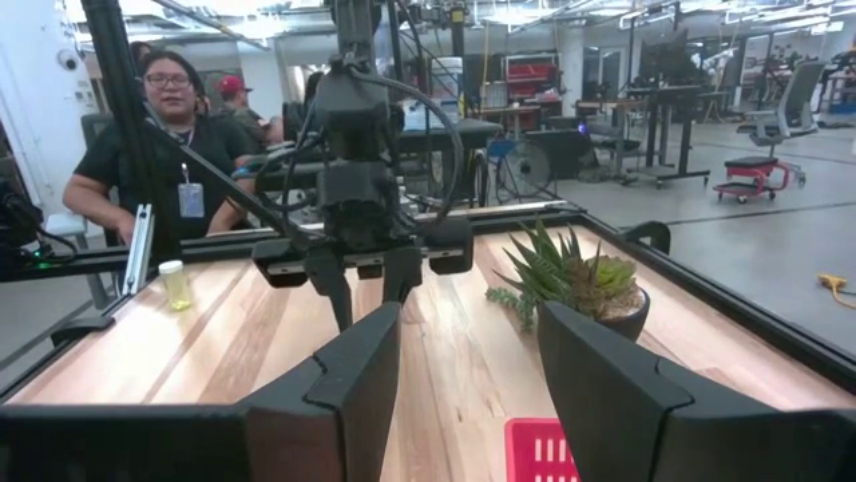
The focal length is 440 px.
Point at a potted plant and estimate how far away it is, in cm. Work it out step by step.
Location: (590, 283)
Opposite edges: (512, 262), (643, 321)
Size in the image = sqrt((643 - 512)**2 + (321 - 262)**2) = 144 px
True size ~ 12.8 cm
Distance from the camera = focal length * true size / size in the image = 440 * 12.8 / 144 = 39.1 cm
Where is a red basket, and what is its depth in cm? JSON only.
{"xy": [539, 459], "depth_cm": 25.9}
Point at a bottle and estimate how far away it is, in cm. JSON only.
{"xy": [170, 268], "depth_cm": 57.4}
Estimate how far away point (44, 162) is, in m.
3.214
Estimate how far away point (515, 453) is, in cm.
25.9
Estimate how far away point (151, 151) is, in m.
0.685
